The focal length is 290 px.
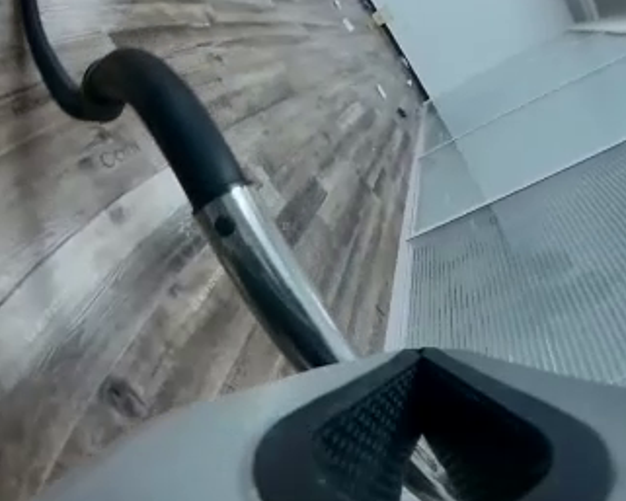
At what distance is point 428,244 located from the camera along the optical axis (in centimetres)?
138.1

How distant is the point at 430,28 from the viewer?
3.198 metres

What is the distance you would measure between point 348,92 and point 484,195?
106.9 cm

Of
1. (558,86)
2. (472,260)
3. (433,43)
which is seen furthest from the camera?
(433,43)

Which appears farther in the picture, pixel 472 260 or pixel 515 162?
pixel 515 162

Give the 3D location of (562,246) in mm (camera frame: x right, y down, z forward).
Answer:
(825, 11, 767)

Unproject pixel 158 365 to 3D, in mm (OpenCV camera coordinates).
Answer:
(-292, 213, 555)

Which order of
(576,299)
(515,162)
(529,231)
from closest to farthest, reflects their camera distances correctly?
(576,299) < (529,231) < (515,162)

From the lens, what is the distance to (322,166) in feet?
3.960

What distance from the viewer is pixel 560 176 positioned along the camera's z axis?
0.963 m

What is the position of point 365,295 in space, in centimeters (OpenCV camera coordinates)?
(19.0, 17.0, 110.7)

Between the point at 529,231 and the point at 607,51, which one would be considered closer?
the point at 529,231

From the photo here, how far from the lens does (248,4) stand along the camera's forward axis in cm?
115.9

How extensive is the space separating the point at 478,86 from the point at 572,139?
2.375m

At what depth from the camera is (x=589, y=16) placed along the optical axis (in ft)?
6.376

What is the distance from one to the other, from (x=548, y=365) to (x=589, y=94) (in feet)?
5.849

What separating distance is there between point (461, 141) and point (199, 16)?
6.207 feet

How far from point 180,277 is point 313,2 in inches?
85.35

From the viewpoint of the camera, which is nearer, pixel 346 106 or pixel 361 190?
pixel 361 190

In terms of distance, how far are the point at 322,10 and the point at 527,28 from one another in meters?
3.123

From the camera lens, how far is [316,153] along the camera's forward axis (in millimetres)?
1210

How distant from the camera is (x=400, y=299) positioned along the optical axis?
48.44 inches

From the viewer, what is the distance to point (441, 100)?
135.39 inches
